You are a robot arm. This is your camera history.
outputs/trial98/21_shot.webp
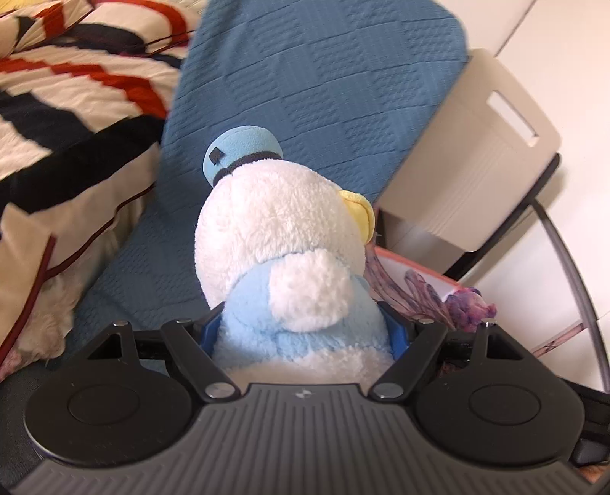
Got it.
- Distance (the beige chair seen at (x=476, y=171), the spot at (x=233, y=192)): 0.478 m.
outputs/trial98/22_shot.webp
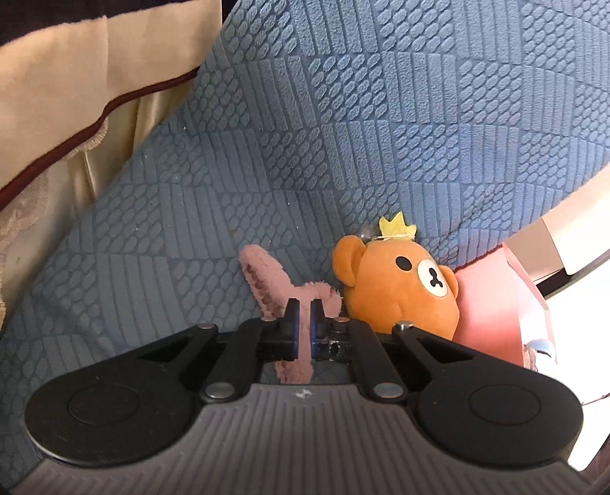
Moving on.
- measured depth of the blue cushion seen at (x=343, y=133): 0.257 m.
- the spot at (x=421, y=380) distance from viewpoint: 0.068 m.
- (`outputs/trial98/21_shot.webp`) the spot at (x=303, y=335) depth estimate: 0.100 m.
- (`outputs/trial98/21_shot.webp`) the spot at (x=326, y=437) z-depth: 0.046 m.
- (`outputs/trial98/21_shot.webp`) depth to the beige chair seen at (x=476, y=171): 0.440 m.
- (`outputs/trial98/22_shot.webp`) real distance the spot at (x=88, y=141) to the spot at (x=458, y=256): 0.381 m.
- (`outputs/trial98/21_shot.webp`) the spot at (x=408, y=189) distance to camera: 0.487 m.
